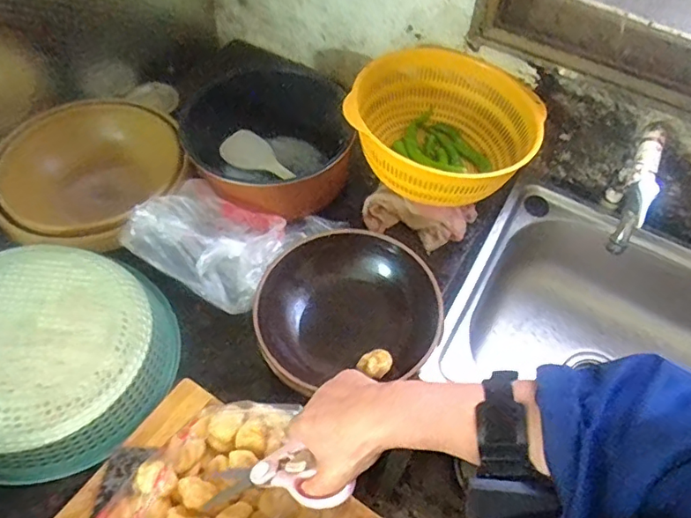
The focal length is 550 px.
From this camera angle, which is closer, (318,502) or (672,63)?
(318,502)

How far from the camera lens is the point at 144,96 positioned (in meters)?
0.898

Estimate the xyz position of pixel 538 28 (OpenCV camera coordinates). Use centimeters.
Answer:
(25.9, -30.8, 71.5)

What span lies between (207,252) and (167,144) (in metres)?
0.197

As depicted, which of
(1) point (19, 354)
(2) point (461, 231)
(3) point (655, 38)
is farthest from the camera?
(2) point (461, 231)

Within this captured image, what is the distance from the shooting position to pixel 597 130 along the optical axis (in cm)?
79.2

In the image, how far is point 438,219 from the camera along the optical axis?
2.530 feet

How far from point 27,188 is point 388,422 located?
1.908 feet

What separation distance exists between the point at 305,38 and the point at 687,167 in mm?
648

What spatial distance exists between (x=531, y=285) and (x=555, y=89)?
344 mm

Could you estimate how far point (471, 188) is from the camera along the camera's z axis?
0.700 m

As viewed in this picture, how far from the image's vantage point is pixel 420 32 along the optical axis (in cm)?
82.0

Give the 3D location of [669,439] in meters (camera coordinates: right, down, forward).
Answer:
(0.200, 0.111, 0.325)

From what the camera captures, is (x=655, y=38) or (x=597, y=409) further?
(x=655, y=38)

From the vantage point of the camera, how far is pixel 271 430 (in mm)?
559

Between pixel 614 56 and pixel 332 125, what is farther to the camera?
pixel 332 125

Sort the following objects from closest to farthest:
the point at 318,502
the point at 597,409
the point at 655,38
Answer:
the point at 597,409 → the point at 318,502 → the point at 655,38

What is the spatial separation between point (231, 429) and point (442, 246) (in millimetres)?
388

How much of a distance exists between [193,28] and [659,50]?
2.549 feet

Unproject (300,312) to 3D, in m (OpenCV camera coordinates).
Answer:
(-0.054, 0.066, 0.683)

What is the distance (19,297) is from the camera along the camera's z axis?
0.582 metres

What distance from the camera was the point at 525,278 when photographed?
3.105 feet

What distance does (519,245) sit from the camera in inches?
35.52
